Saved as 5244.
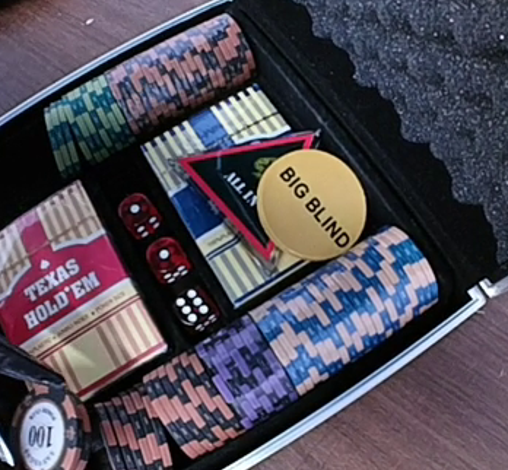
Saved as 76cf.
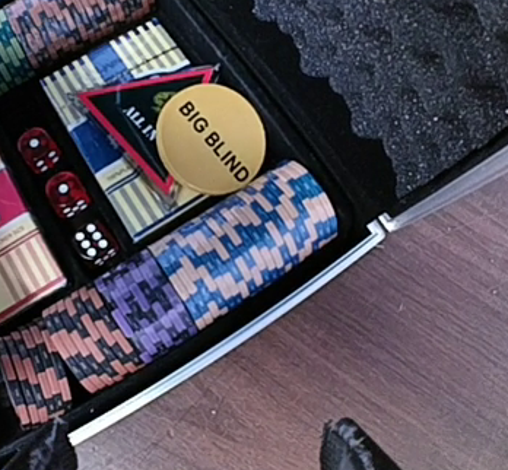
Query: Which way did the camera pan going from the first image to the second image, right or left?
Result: right
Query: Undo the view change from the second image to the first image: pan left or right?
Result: right
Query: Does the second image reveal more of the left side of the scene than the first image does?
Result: no
